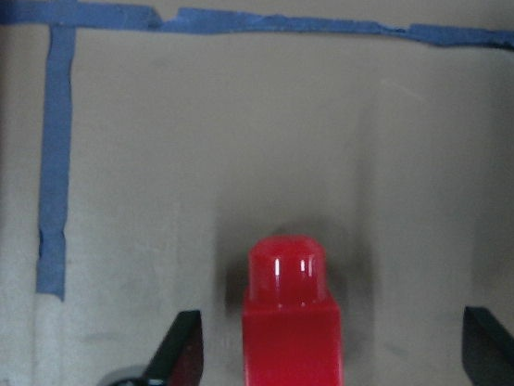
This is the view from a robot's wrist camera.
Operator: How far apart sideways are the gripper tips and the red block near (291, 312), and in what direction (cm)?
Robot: left: 1.4 centimetres
